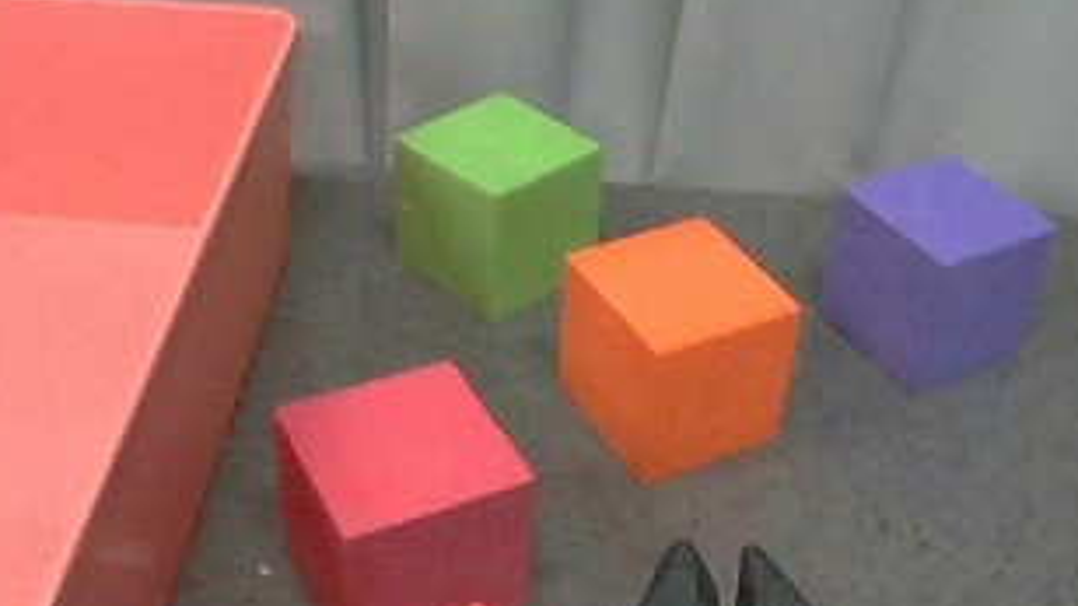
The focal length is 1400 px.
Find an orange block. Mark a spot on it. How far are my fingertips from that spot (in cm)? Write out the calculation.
Where the fingertips would meet: pixel (709, 597), depth ≈ 10.2 cm
Orange block: pixel (677, 324), depth ≈ 46.7 cm
Ahead = object depth − fingertip depth = 46.7 − 10.2 = 36.5 cm
Right of the fingertips ≈ 2.6 cm
Down from the fingertips ≈ -2.5 cm
Straight-line distance = √(ahead² + right² + down²) = √(36.5² + 2.6² + (-2.5)²) = 36.7 cm
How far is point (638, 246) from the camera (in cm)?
50.3
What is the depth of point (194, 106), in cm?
56.8
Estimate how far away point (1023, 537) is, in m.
0.483
